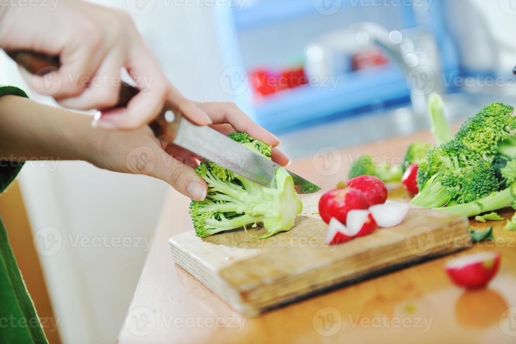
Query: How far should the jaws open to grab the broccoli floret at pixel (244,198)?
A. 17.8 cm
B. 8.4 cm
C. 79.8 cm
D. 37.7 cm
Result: B
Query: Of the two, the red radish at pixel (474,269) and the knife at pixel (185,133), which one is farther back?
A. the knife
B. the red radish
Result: A
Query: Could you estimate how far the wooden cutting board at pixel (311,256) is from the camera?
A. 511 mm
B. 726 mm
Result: A
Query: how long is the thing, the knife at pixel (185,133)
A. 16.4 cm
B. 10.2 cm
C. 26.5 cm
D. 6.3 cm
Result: C
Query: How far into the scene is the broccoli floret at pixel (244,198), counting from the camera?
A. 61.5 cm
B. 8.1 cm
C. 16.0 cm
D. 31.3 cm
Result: A
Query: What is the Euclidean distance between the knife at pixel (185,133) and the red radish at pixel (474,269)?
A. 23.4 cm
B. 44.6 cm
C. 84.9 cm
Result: A
